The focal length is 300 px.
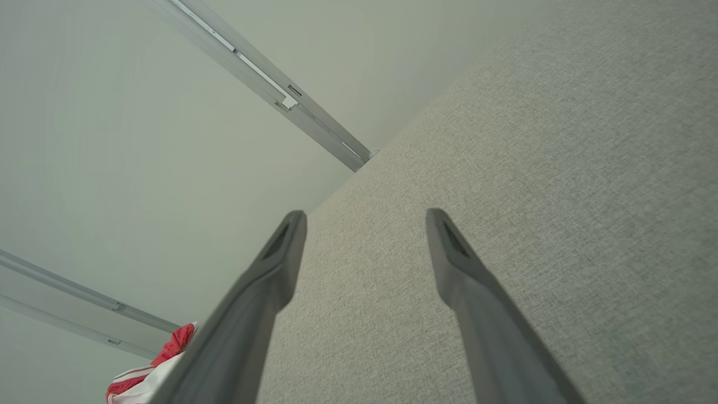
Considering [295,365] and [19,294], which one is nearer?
[295,365]

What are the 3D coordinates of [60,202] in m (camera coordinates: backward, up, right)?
(-0.819, -0.002, -0.849)

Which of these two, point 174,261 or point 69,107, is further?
point 174,261

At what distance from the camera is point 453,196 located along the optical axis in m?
0.267

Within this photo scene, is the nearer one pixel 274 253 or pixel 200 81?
pixel 274 253

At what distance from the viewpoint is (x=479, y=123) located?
0.300 meters

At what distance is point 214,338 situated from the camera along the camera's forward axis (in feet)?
0.206

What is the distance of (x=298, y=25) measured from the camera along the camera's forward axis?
0.615m

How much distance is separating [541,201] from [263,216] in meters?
0.791

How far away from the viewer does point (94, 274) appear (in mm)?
991

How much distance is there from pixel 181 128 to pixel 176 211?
269 mm

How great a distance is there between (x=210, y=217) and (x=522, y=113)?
0.852 meters

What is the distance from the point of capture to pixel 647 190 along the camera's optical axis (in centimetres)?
16.2

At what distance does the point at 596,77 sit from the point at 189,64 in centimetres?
71.8

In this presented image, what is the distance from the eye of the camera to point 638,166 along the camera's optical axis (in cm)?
17.1

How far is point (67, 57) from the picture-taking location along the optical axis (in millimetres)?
611

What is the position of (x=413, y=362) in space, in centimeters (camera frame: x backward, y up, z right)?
(-20.8, -11.0, 3.8)

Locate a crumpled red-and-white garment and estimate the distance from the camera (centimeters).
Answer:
(142, 385), 47.1 centimeters
